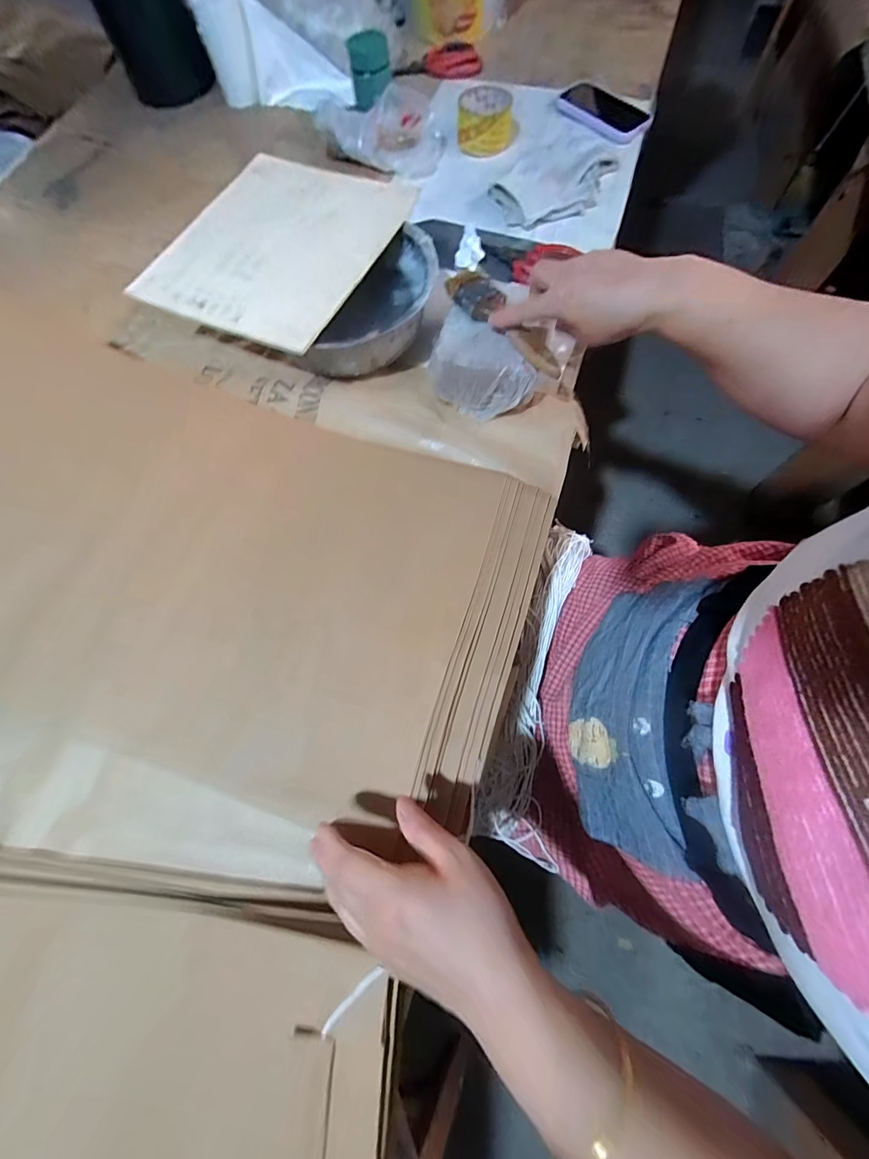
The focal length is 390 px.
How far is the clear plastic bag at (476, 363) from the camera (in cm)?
43.3
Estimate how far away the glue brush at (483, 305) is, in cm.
41.1
